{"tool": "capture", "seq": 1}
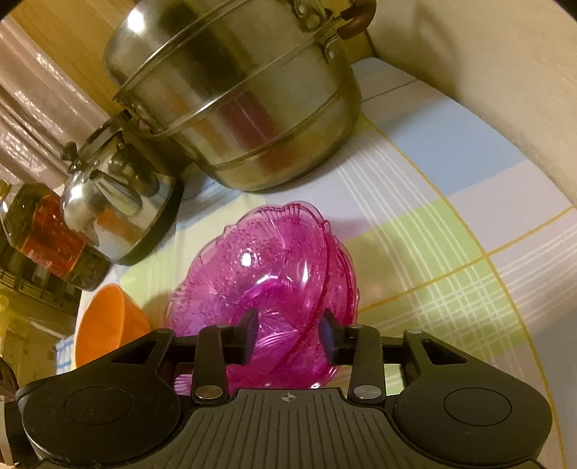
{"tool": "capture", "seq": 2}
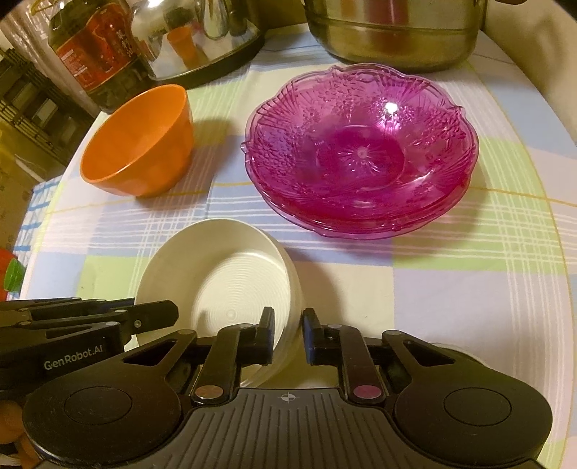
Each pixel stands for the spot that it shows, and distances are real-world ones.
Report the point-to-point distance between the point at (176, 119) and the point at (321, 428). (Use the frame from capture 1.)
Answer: About 29.1 cm apart.
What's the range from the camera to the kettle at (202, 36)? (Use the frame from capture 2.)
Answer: I'd say 29.7 cm.
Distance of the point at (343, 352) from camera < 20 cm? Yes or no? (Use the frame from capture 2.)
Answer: yes
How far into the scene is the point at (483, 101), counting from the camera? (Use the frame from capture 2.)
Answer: 22.8 cm, roughly.
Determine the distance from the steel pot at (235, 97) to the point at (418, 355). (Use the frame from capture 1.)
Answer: Around 24.9 cm.
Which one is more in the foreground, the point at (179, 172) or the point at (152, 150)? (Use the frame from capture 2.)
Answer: the point at (152, 150)
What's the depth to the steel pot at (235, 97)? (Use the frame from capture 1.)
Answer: It's 22.4 cm away.
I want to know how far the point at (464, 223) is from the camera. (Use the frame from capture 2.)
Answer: The point at (464, 223) sits about 18.4 cm away.
